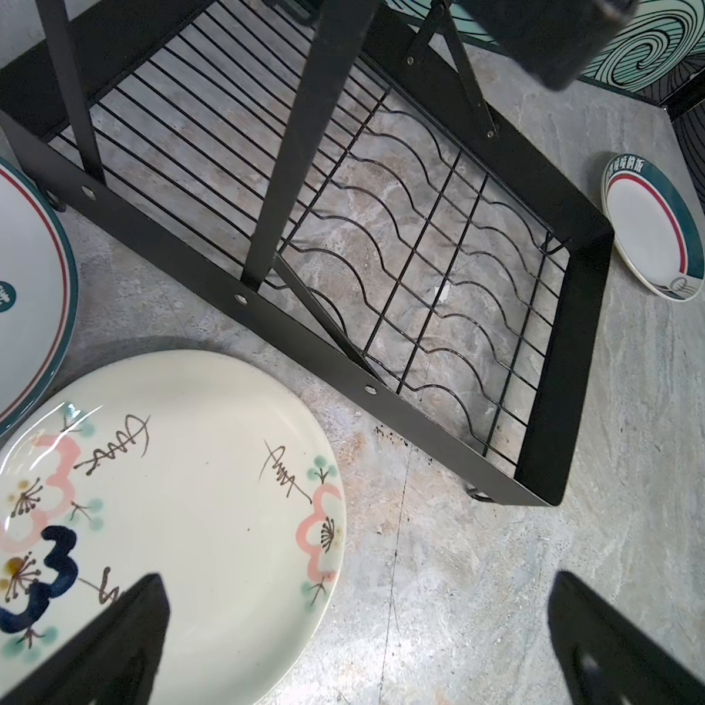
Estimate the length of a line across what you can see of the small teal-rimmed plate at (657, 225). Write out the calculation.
Actual size ~ 20.1 cm
Edge pixels: (615, 157), (690, 299)
Size in pixels = sqrt((690 - 615)**2 + (299 - 157)**2) = 161 px
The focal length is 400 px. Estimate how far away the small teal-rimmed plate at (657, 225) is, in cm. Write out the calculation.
Distance = focal length * actual size / size in pixels = 400 * 20.1 / 161 = 49.9 cm
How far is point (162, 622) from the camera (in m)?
0.091
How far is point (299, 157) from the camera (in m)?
0.140
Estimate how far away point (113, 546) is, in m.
0.227
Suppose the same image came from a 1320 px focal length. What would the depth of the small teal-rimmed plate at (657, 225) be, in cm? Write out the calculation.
Distance = focal length * actual size / size in pixels = 1320 * 20.1 / 161 = 164.8 cm
